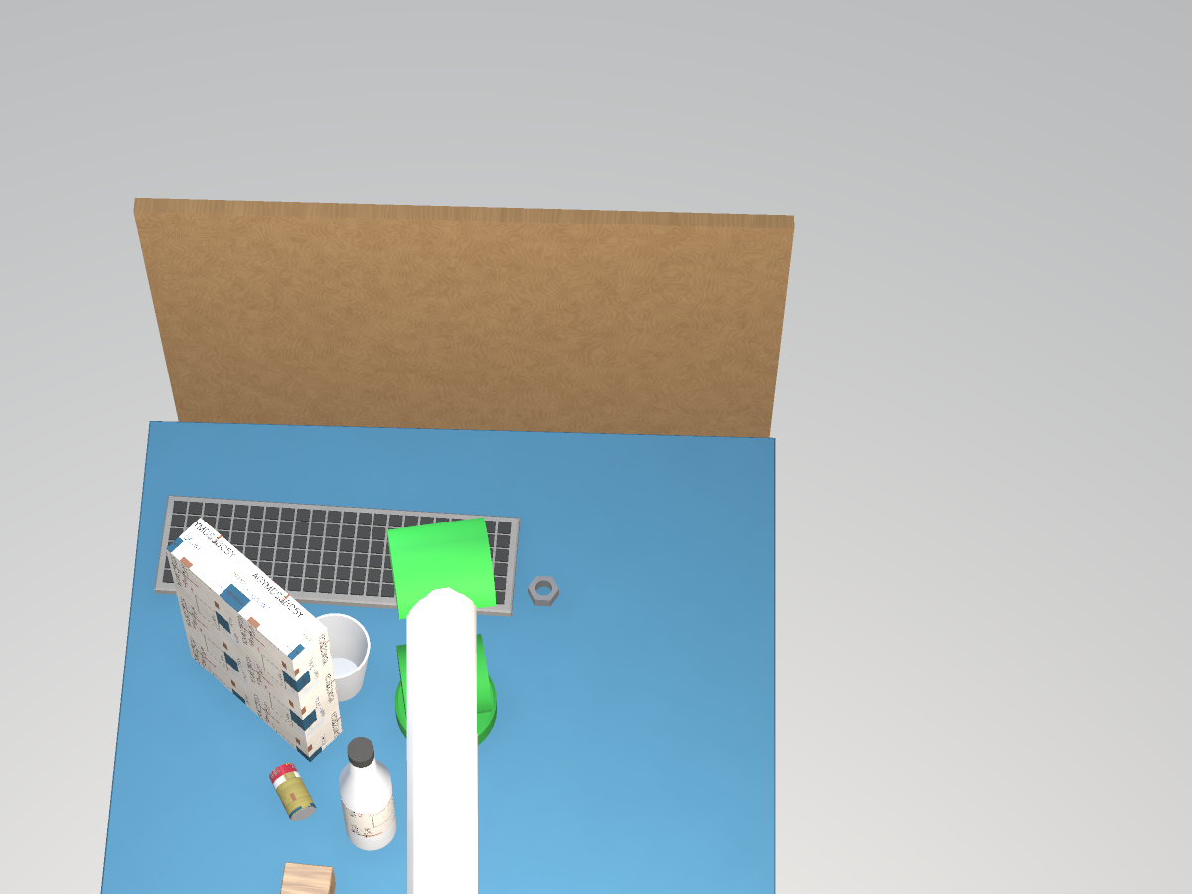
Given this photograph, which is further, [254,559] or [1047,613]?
[1047,613]

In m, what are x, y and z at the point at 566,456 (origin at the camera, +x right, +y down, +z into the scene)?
(-0.036, 0.012, 4.060)

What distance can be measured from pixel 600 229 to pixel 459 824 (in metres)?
0.98

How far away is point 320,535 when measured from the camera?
156.99 inches

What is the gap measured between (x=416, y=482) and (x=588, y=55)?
137.6 centimetres

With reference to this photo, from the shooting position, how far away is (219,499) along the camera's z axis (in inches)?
157.95

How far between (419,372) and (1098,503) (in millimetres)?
1138

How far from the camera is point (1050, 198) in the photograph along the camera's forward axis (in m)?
5.10

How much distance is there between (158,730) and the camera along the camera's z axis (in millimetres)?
3880

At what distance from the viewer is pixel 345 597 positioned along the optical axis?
3950mm

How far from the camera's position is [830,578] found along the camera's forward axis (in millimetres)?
4786

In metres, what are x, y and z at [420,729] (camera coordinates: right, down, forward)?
(-0.176, 0.284, 3.277)

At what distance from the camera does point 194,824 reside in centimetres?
382.3

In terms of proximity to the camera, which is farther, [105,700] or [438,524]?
[105,700]

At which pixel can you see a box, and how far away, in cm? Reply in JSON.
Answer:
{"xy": [255, 639], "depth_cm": 365.7}

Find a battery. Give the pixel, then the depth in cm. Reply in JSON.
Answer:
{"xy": [292, 792], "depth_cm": 380.9}

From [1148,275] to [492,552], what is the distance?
149.7 cm

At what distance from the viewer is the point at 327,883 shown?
3.73 metres

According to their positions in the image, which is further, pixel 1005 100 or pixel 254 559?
pixel 1005 100
